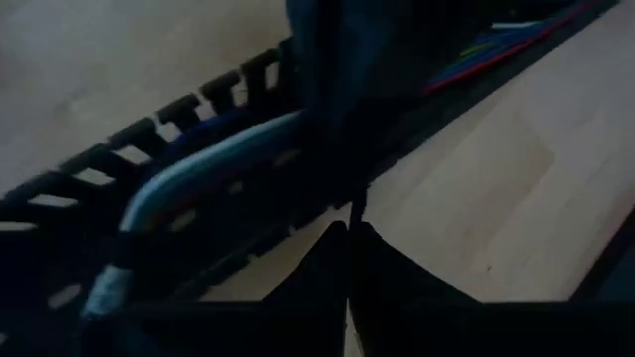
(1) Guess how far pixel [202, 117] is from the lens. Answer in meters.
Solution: 0.140
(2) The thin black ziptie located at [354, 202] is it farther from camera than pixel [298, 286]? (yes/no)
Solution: yes
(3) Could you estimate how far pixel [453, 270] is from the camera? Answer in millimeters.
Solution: 150
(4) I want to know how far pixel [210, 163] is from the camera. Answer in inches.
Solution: 4.0
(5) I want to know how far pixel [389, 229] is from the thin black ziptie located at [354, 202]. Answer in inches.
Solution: 0.8
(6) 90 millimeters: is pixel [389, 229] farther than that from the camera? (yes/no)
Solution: yes
